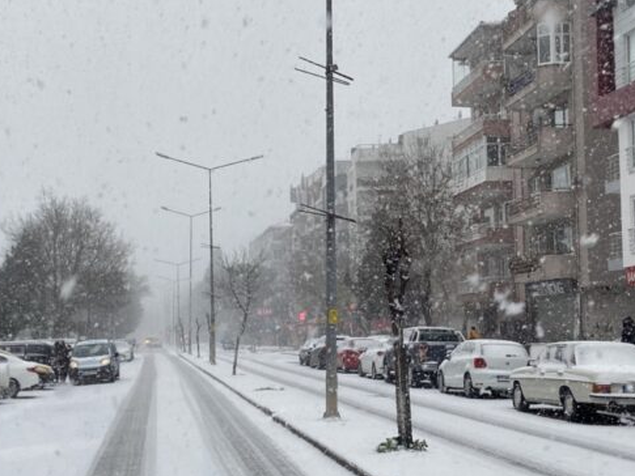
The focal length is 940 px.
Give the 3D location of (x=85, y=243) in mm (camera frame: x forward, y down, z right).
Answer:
(68000, 473, -16364)

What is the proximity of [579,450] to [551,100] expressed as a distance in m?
33.0

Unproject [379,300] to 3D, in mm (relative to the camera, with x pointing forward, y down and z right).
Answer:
(48360, 3214, 3197)

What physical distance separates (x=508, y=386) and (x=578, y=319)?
17.0 m

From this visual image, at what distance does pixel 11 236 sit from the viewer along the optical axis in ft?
221

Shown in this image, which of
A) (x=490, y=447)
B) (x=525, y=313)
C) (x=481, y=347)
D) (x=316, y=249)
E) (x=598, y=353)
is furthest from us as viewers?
(x=316, y=249)

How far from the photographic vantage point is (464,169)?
53267 mm

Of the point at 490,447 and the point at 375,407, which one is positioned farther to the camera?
the point at 375,407

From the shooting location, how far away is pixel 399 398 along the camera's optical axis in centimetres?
1247

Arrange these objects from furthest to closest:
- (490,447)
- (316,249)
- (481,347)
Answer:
(316,249), (481,347), (490,447)

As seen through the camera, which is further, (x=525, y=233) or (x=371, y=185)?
(x=371, y=185)

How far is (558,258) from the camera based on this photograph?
130 ft

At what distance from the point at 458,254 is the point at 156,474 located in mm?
41846

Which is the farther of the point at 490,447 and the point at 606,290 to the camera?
the point at 606,290

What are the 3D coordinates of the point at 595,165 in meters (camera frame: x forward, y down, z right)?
(39.82, -3.08, 11.83)

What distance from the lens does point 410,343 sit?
30371mm

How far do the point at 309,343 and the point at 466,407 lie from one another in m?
29.6

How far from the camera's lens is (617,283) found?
3720cm

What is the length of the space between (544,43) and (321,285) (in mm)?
33996

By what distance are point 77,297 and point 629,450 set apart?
57.8 metres

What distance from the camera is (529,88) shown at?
42450 mm

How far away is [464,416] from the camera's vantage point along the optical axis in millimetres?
18509

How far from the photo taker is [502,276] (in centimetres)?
5113
